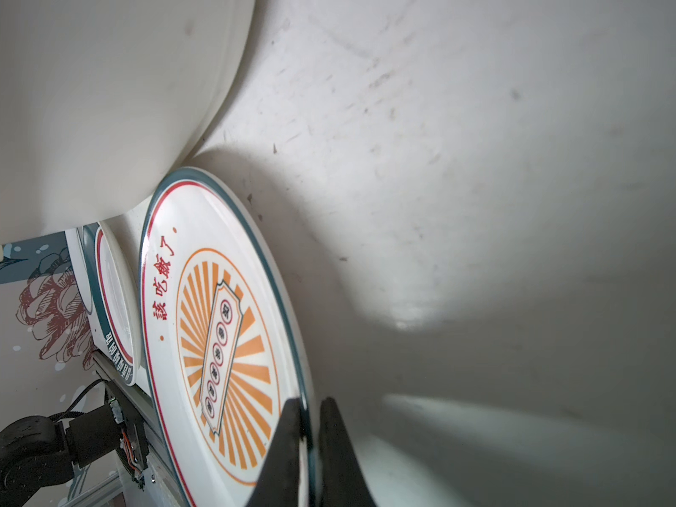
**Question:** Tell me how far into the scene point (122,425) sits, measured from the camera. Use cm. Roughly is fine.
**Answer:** 39 centimeters.

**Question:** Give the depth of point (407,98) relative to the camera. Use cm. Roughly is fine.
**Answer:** 7 centimeters.

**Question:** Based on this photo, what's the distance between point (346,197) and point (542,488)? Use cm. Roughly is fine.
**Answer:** 8 centimeters.

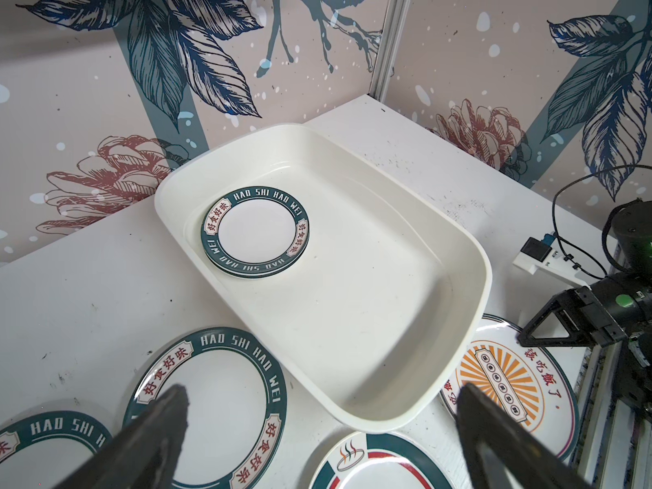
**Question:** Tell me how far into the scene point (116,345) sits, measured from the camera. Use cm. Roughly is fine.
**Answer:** 36 centimeters.

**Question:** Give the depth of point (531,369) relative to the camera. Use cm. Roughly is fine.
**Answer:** 41 centimeters.

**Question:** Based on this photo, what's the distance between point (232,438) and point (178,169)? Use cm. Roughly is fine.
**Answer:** 37 centimeters.

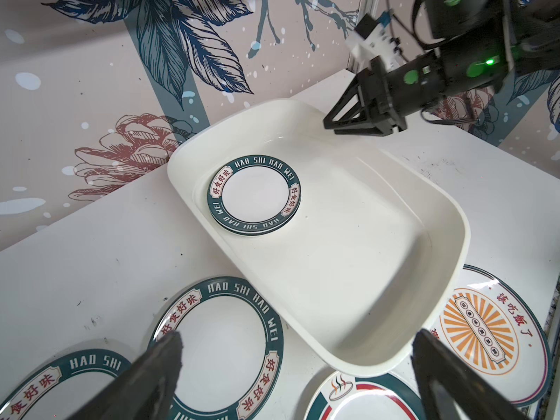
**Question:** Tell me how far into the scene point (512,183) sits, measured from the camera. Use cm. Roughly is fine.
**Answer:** 50 centimeters.

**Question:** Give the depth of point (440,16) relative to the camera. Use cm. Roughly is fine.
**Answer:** 22 centimeters.

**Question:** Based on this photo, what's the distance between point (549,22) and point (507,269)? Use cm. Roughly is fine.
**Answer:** 37 centimeters.

